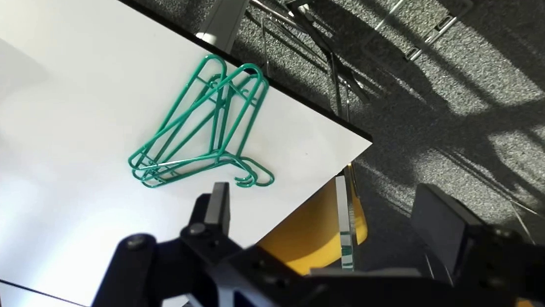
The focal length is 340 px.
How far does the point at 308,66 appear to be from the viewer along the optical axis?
1.43 m

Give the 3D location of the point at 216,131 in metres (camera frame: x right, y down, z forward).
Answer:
(-0.118, -0.046, 0.704)

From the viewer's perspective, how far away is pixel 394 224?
6.929ft

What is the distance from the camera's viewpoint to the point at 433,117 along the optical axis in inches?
61.06

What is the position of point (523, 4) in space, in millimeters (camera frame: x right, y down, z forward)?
(854, -511, 1206)

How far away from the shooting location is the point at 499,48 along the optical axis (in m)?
1.32

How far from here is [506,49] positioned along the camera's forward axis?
1.32 metres

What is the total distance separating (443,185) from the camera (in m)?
1.84

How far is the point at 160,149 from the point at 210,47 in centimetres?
28.2

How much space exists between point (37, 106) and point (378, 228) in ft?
6.39

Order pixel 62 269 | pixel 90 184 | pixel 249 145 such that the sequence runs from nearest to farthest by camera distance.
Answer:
pixel 249 145 < pixel 90 184 < pixel 62 269

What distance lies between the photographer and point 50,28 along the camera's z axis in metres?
0.58

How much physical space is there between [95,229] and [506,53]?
160.2cm

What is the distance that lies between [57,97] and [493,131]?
169.8 cm

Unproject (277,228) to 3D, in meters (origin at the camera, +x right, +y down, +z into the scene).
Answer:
(0.016, 0.260, 1.173)

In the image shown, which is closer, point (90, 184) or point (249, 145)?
point (249, 145)

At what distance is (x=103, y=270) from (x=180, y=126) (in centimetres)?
85.4

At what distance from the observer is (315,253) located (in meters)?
1.04

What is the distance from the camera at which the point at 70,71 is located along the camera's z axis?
643mm

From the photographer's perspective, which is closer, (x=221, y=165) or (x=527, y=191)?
(x=221, y=165)

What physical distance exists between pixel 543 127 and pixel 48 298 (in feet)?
7.74

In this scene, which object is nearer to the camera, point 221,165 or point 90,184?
point 221,165

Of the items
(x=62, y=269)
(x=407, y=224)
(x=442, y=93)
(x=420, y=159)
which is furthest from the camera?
(x=407, y=224)
